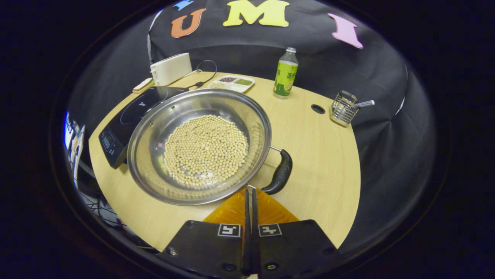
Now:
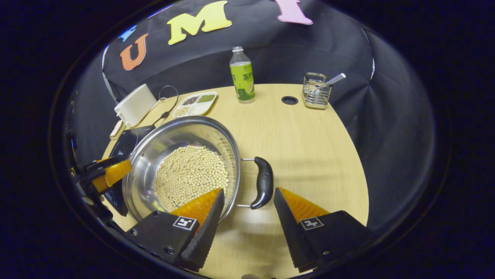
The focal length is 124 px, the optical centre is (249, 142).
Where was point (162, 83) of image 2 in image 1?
[203, 57]
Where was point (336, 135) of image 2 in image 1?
[348, 151]
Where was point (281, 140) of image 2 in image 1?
[301, 138]
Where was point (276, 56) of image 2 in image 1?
[319, 67]
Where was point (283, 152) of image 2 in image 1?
[300, 149]
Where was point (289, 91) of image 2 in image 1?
[319, 101]
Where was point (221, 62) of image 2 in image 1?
[268, 55]
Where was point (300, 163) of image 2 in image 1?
[311, 163]
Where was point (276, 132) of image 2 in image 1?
[299, 131]
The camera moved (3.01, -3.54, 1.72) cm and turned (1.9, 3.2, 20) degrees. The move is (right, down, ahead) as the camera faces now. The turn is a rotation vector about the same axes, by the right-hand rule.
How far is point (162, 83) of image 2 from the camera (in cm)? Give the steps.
In image 1: (203, 57)
Lens distortion: too large to triangulate
Estimated depth ≈ 55.4 cm
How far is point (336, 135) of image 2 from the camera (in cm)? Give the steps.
In image 1: (348, 151)
Lens distortion: too large to triangulate
Estimated depth ≈ 26.3 cm
